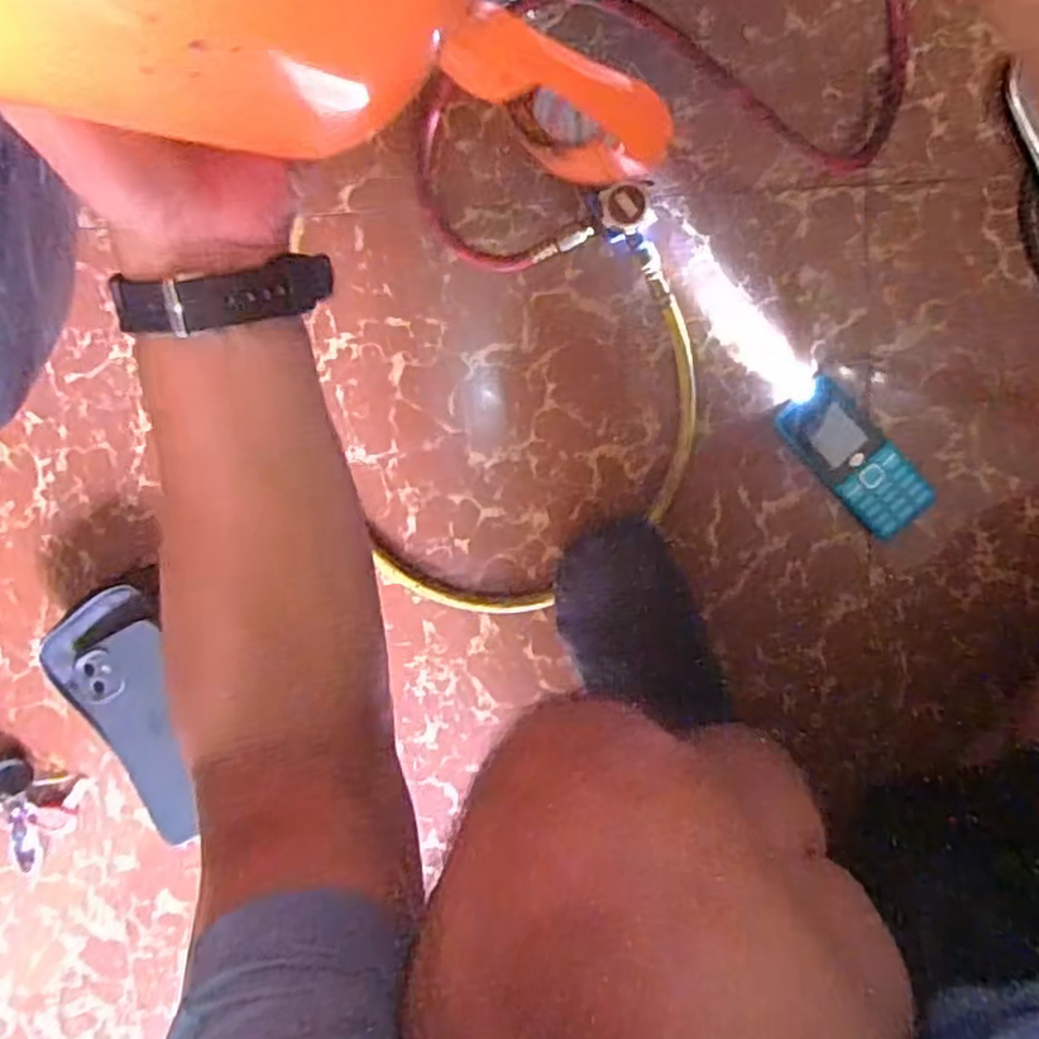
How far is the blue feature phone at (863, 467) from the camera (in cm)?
60.0
